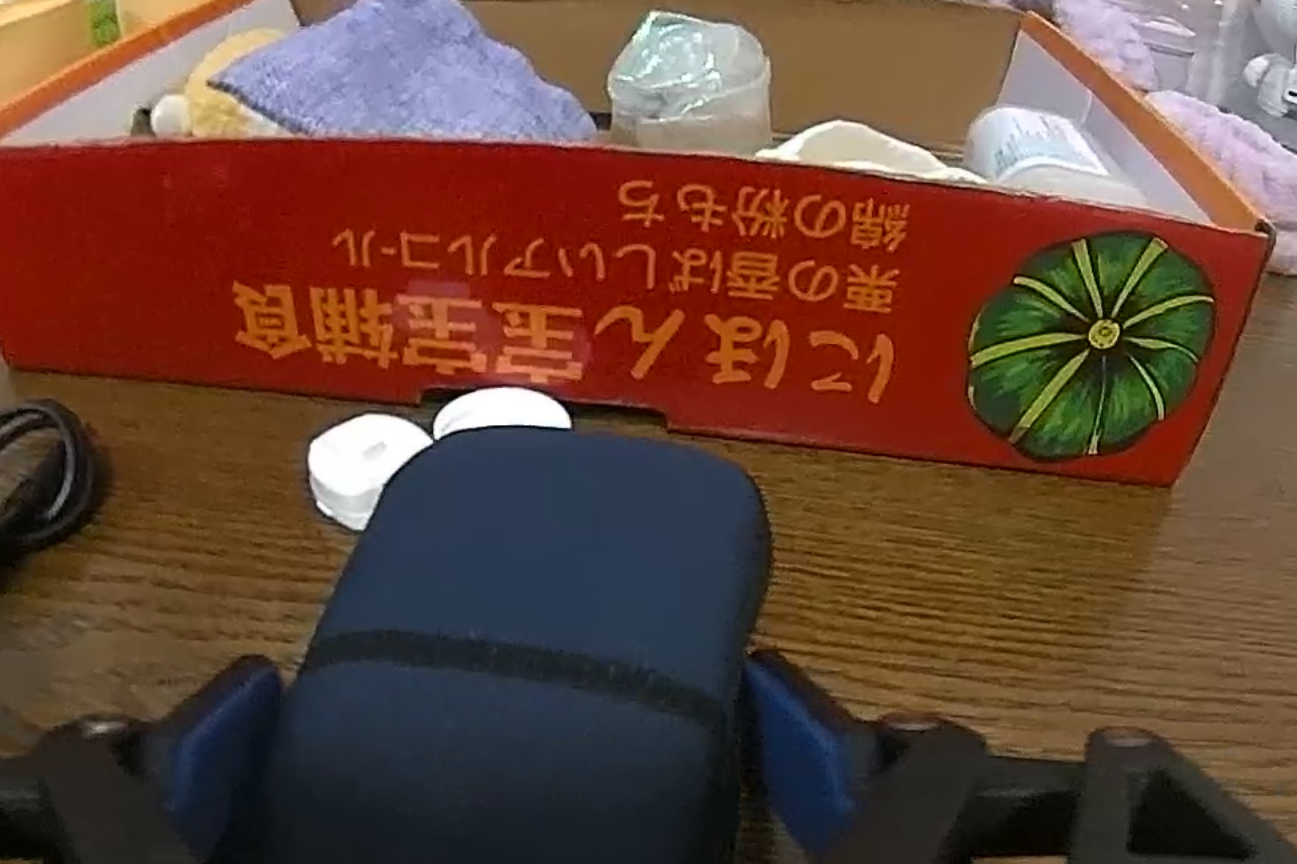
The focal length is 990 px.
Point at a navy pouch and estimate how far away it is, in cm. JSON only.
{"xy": [504, 748], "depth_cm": 10.8}
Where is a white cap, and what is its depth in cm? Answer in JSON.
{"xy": [356, 460], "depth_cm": 21.1}
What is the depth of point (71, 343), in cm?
25.4
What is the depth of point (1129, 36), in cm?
36.9
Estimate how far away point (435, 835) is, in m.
0.105
